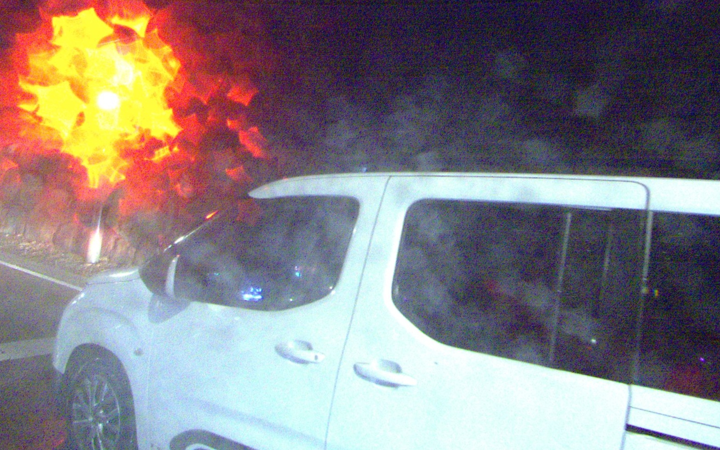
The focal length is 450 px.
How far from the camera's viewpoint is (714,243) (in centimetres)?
129

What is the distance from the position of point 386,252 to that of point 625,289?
80 centimetres

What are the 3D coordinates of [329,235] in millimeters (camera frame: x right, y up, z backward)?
(-134, -44, -2001)

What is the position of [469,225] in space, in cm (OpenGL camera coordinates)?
(40, 0, -164)

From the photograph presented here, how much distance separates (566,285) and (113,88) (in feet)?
30.4

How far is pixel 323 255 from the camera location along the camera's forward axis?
2093 millimetres

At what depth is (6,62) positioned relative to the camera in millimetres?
22085

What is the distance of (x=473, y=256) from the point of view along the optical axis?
1597mm

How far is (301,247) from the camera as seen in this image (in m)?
1.97

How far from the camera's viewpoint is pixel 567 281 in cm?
143

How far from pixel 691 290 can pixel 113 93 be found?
9.56 metres

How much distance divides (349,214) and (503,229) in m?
0.63

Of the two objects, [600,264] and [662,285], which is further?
[600,264]

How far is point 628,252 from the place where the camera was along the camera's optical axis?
1351mm

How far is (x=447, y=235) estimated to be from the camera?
1.68 metres

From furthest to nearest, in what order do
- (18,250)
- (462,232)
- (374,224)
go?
(18,250)
(374,224)
(462,232)

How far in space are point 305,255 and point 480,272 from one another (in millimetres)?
810

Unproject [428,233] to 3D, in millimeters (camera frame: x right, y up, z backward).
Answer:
(261, -34, -1729)

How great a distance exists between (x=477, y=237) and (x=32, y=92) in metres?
22.1

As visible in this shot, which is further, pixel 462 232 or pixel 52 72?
pixel 52 72

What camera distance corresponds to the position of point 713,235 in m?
1.28

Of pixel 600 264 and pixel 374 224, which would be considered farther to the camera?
pixel 374 224

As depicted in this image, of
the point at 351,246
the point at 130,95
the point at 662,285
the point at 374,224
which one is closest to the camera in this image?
the point at 662,285
